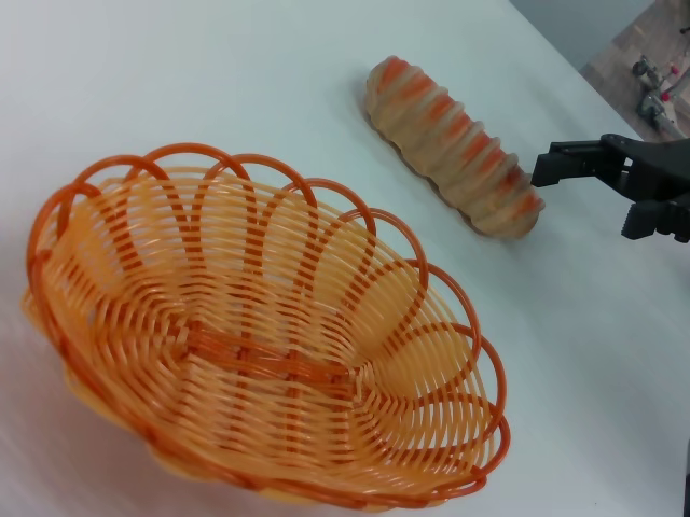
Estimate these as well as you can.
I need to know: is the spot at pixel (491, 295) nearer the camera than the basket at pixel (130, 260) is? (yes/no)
No.
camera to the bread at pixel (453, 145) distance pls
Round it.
38 cm.
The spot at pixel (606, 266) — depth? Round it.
48 cm.
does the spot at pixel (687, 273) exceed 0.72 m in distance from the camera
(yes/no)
No.
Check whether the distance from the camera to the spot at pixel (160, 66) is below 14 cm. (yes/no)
No.
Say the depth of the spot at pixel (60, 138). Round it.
26 cm.
